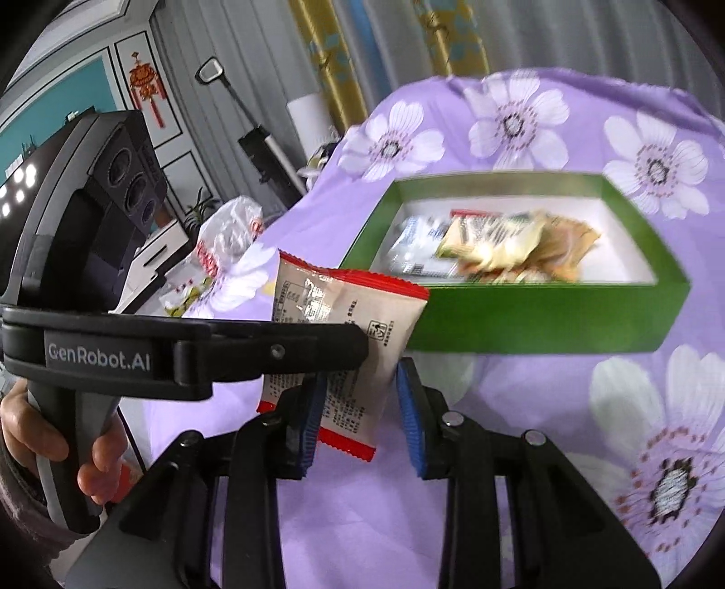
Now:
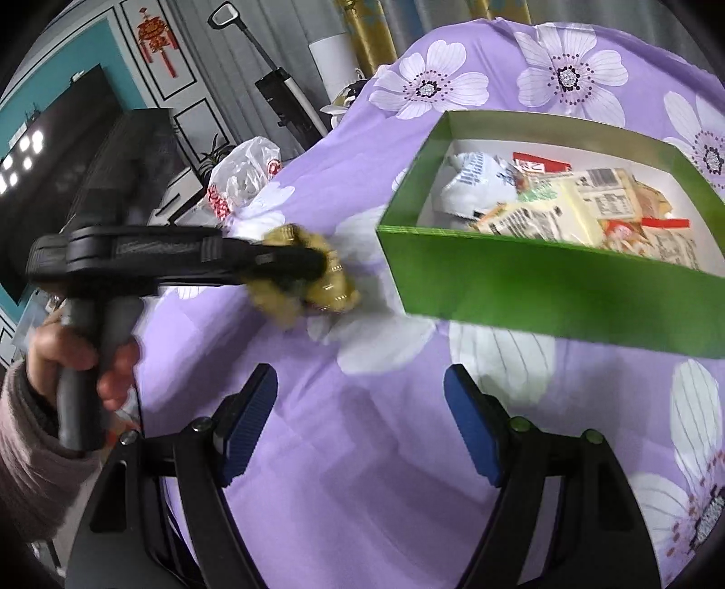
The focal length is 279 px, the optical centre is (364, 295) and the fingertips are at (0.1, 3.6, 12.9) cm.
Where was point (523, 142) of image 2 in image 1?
[463, 198]
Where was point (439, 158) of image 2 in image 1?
[389, 222]
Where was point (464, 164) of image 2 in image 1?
[404, 228]
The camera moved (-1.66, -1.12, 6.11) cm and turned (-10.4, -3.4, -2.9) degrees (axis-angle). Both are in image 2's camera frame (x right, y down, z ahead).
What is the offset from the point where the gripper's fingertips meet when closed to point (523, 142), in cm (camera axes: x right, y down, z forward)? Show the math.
Same point in image 1: (463, 198)
Lens distortion: too large to triangulate
Estimated depth ≈ 20.9 cm
Right of the camera ≈ 15.6 cm
Down from the camera ≈ -15.1 cm
From the fingertips = (right, down, depth) - fingertips = (15.6, -15.1, 20.9) - (0.1, 3.6, 12.9) = (15.5, -18.7, 8.0) cm
If I closed now, would that point be between the fingertips? no
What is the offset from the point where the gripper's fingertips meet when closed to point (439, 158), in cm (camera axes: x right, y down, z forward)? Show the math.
Same point in image 1: (389, 222)
Lens distortion: too large to triangulate
Estimated depth ≈ 20.8 cm
Right of the camera ≈ 6.3 cm
Down from the camera ≈ -11.6 cm
From the fingertips = (right, down, depth) - fingertips = (6.3, -11.6, 20.8) - (0.1, 3.6, 12.9) = (6.2, -15.2, 7.9) cm
If I closed now, would that point be between the fingertips? no
